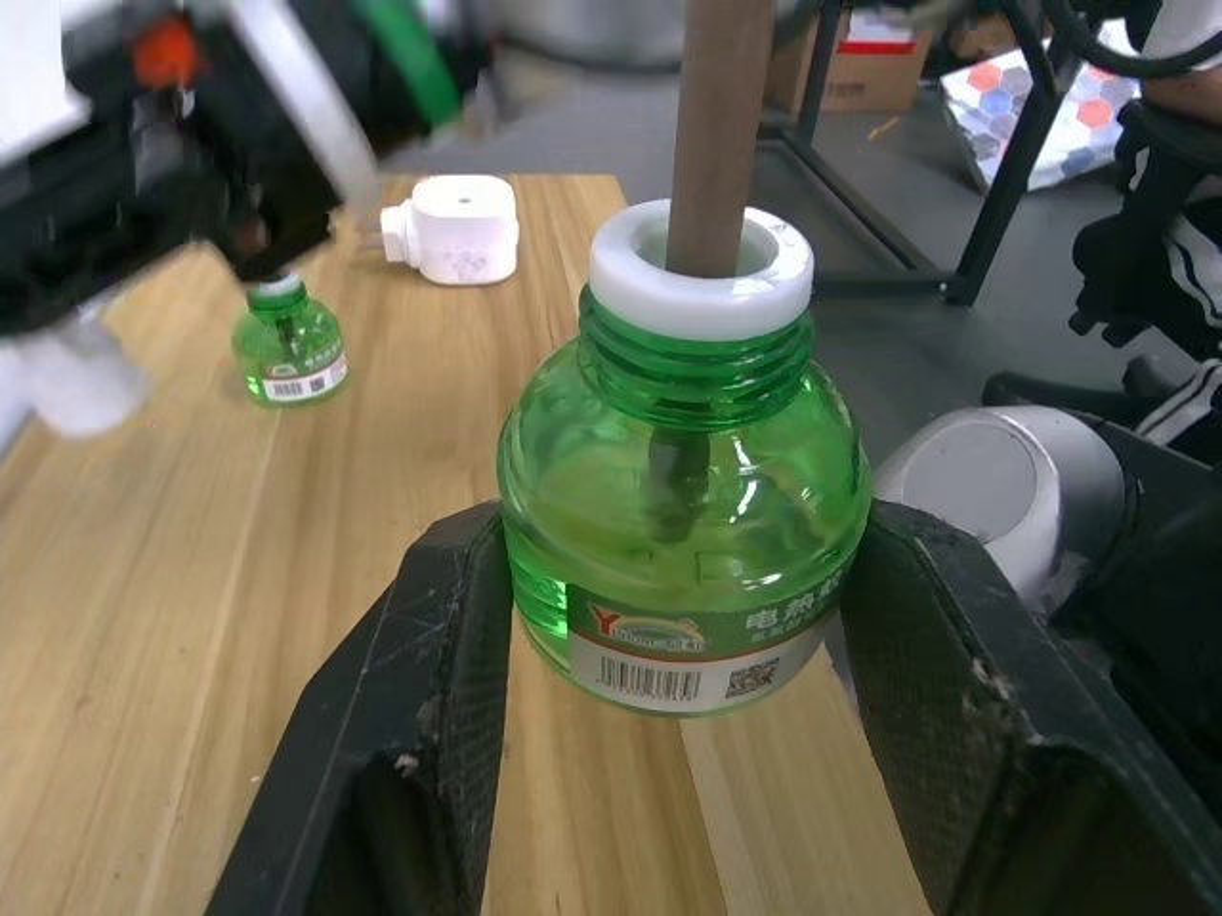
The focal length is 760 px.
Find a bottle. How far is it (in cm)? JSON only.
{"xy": [684, 472], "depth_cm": 7.5}
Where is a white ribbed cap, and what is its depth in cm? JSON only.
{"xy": [753, 304], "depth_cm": 6.7}
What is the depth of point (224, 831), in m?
0.183
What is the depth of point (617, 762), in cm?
20.1
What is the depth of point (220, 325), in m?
0.360
